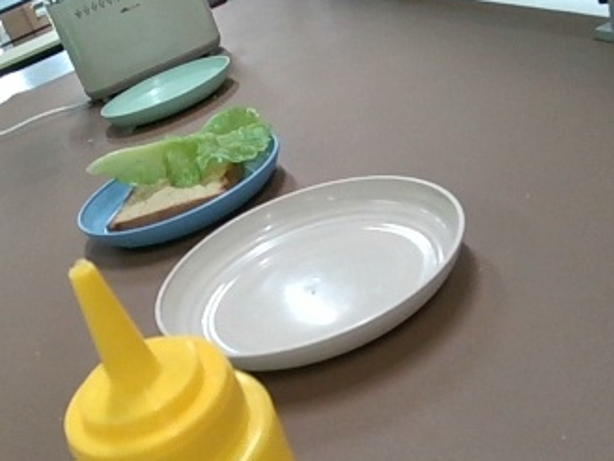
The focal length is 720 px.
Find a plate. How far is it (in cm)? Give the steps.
Position in the image: (308, 277)
Endpoints: (165, 333), (463, 214)
Apparent span = √((463 − 165)² + (333 − 214)²) = 321 px
Physical span ≈ 19.0 cm
Depth = focal length × physical span ÷ apparent span = 720 × 19.0 ÷ 321 = 42.6 cm
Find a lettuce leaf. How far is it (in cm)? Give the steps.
Position in the image: (180, 161)
Endpoints: (120, 180), (267, 126)
Apparent span = √((267 − 120)² + (180 − 126)²) = 157 px
Physical span ≈ 14.3 cm
Depth = focal length × physical span ÷ apparent span = 720 × 14.3 ÷ 157 = 65.6 cm
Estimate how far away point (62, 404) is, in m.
0.457
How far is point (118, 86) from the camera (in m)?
1.213
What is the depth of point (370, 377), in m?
0.369
